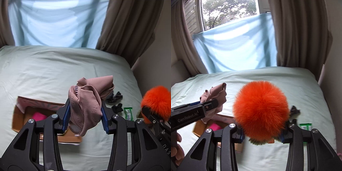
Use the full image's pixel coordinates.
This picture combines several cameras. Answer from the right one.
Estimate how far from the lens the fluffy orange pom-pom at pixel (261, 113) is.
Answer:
0.066 meters
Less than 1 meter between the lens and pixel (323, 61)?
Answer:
yes
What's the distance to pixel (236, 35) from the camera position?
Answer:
0.782 meters
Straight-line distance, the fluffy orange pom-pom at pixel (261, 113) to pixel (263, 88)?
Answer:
0.028 meters
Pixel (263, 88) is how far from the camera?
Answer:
0.084 meters
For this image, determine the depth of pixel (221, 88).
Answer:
0.162 meters
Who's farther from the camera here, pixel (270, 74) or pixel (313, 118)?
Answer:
pixel (270, 74)
